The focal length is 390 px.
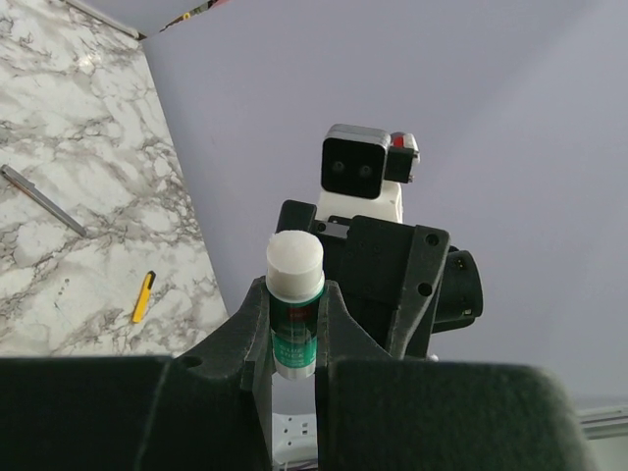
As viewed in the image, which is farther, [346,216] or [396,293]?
[346,216]

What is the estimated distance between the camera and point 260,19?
795mm

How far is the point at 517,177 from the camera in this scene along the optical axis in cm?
73.8

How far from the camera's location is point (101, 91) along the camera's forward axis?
650mm

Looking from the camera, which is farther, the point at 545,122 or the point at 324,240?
the point at 545,122

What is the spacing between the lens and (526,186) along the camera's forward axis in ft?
2.422

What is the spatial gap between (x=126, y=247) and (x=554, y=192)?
777 millimetres

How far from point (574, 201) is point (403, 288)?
0.689 meters

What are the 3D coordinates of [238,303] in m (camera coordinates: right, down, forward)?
(-0.182, 0.147, 0.892)

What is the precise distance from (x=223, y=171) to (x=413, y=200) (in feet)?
1.372

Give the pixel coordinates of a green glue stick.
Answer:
[293,319]

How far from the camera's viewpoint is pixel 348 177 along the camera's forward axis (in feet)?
0.838

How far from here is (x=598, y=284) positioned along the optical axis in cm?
73.6

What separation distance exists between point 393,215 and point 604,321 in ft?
2.382

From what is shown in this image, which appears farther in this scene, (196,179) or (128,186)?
(196,179)

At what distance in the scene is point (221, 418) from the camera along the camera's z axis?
5.0 cm

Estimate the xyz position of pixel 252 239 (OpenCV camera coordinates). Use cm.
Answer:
(-14.5, -0.1, 86.5)

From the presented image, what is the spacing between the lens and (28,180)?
1.566 ft
